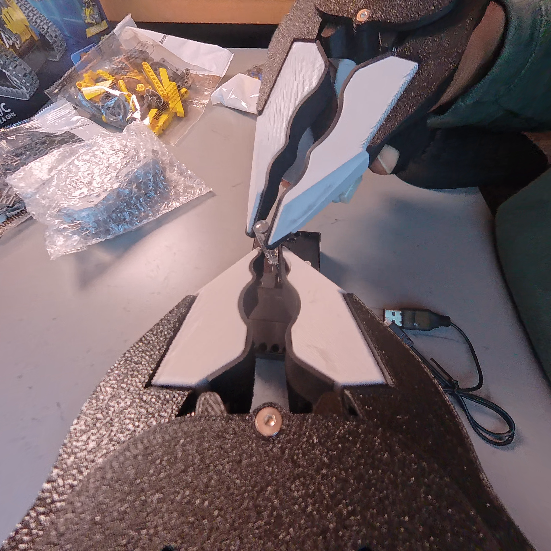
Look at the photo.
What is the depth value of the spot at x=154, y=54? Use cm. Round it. Its depth is about 34 centimeters.
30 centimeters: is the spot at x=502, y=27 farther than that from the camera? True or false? False
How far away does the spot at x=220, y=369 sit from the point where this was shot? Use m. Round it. Roughly 0.07 meters.
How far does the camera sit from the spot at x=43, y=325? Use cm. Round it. The depth is 19 centimeters.
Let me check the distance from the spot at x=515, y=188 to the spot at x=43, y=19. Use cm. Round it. Best guess: 63 centimeters.
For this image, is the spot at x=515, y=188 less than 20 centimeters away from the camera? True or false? False
